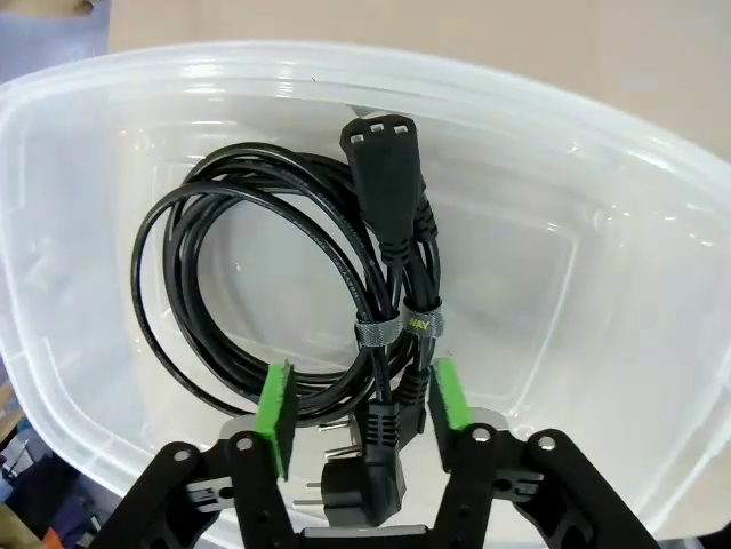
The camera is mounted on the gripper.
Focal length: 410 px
[request] At what distance from the camera does the surface at (198, 140) appear? Give it in cm. Use a full sentence.
[reply] The camera is separated from the surface at (198, 140) by 20.8 centimeters.
[request] How far is the surface at (29, 352) from me, looking through this camera? Give it in cm. Use a full sentence.
[reply] The surface at (29, 352) is at a depth of 17.9 centimeters.
[request] Tell me which of the surface at (42, 64) and the surface at (527, 71) is more distant from the lens. Use a full sentence.
[reply] As for the surface at (42, 64) and the surface at (527, 71), the farther away is the surface at (42, 64).
[request] Given the surface at (71, 508) and the surface at (58, 304), return the one closer to the camera. Use a full sentence.
[reply] Comparing how far the surface at (71, 508) and the surface at (58, 304) are from the camera, the nearer is the surface at (58, 304).
[request] Depth to the surface at (527, 34), please. Give it in cm. Use a full sentence.
[reply] The estimated depth of the surface at (527, 34) from the camera is 16.6 centimeters.
